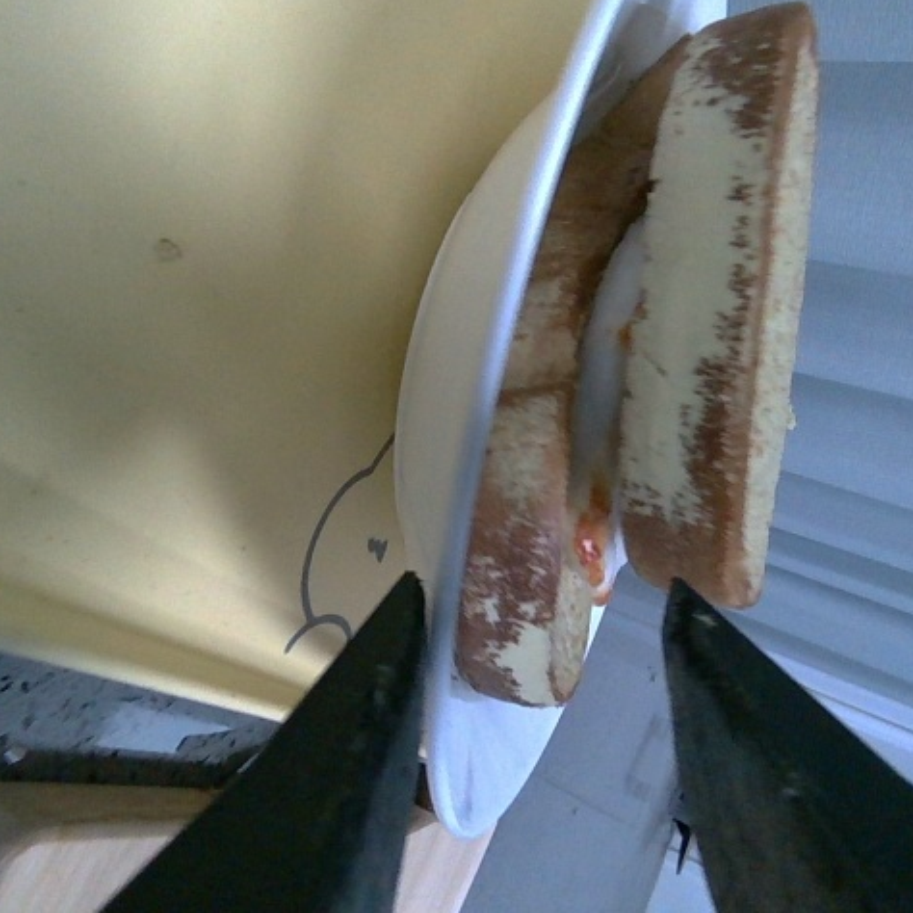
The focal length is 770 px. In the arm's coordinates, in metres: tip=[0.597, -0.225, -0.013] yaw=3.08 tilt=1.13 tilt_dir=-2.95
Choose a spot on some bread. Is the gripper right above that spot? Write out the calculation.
Bread: pixel (707, 382)
Where the gripper would land: (530, 598)
Offset right in the picture ≈ 0.013 m
Offset up in the picture ≈ 0.029 m
Picture right, in the arm's axes = (cos(yaw), sin(yaw)) = (cos(3.08), sin(3.08)) = (-0.998, 0.062)
Picture up, in the arm's axes = (-sin(yaw), cos(yaw)) = (-0.062, -0.998)
Move = offset right × picture right + offset up × picture up = 0.013 × (-0.998, 0.062) + 0.029 × (-0.062, -0.998) = (-0.015, -0.028) m
Target = tip + move = (0.597, -0.225) + (-0.015, -0.028) = (0.582, -0.253) m
Length of the move = √((-0.015)² + (-0.028)²) = 0.032 m
Lined up (within 0.02 m)? 0.032 ≥ 0.02, so no
